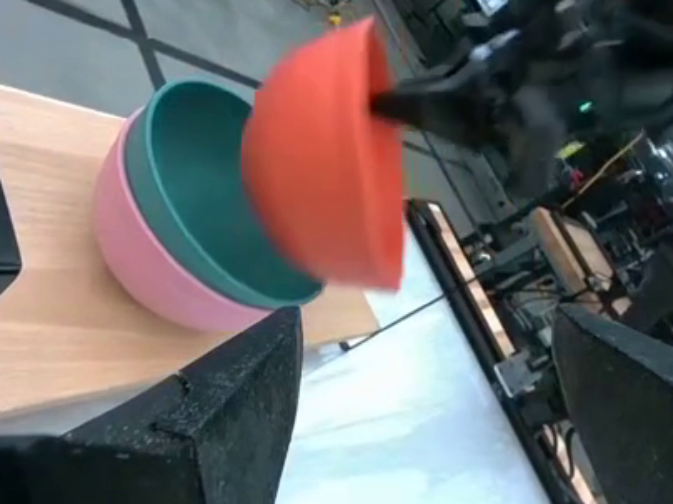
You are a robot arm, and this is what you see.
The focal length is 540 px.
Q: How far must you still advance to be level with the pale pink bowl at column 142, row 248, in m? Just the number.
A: 0.116
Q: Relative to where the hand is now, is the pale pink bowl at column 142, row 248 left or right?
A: left
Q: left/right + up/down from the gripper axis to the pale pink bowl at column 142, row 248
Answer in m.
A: left by 0.111, down by 0.028
